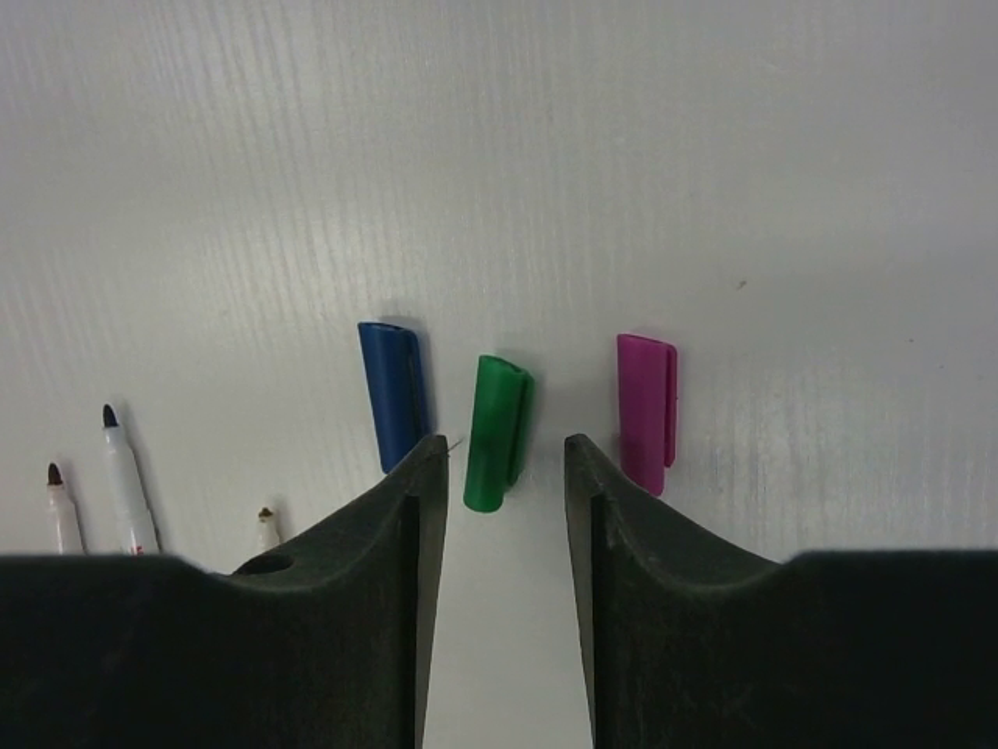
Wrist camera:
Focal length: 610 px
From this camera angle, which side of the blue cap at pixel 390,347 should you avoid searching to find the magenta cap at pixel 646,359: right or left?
left

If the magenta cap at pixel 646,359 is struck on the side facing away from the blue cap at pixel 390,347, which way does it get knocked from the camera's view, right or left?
left

